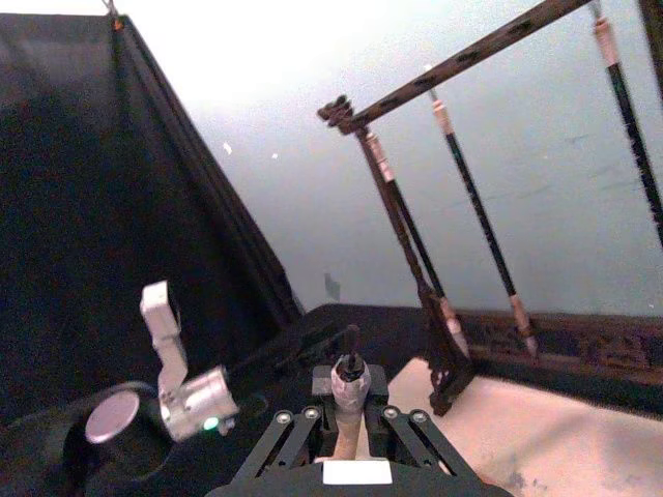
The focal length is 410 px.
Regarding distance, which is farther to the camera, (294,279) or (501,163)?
(294,279)

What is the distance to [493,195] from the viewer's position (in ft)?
1.746

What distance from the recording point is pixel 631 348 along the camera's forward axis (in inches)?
12.55

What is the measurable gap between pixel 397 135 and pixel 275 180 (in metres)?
0.388

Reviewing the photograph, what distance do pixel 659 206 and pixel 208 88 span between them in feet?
2.942

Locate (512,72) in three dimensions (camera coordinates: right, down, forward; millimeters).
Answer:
(199, -192, 441)

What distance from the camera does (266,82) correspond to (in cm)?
76.5

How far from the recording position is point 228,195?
1084 mm

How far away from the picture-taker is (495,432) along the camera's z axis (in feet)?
1.342

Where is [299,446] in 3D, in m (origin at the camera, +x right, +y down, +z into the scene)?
(-0.009, 0.058, 0.120)

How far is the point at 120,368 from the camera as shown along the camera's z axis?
908 millimetres

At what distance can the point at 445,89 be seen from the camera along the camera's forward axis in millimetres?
508

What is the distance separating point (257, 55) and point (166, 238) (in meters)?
0.498

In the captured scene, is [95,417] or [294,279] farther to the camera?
[294,279]

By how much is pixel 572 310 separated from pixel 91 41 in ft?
3.762

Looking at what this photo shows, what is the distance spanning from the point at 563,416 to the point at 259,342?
0.827 meters

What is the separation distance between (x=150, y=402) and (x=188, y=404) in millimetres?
44

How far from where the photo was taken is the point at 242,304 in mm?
1087

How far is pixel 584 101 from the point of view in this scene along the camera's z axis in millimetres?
405

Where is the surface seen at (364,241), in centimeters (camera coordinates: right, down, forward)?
(6.8, -1.4, 78.9)

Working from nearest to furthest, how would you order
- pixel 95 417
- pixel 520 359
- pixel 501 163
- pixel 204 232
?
pixel 520 359, pixel 95 417, pixel 501 163, pixel 204 232

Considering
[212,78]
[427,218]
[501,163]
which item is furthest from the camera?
[212,78]
